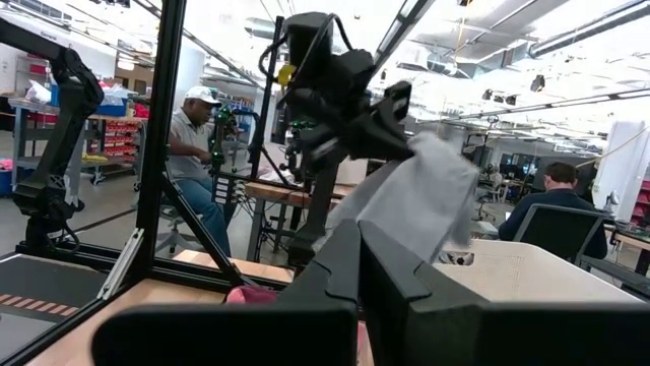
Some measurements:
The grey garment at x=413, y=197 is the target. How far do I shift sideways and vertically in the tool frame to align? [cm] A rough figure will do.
Right 8 centimetres; down 8 centimetres.

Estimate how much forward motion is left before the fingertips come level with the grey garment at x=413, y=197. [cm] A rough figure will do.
Around 22 centimetres.

